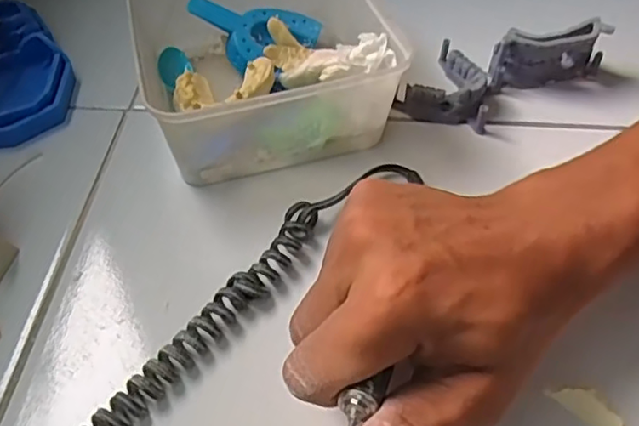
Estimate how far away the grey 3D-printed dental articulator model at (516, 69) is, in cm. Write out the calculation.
Opposite edges: (394, 98), (599, 68)
Physical size ≈ 14.6 cm
Size in pixels = √((599 - 394)² + (98 - 68)²) = 207 px
Focal length ≈ 600 px
Depth = focal length · physical size / size in pixels = 600 · 14.6 / 207 = 42.3 cm
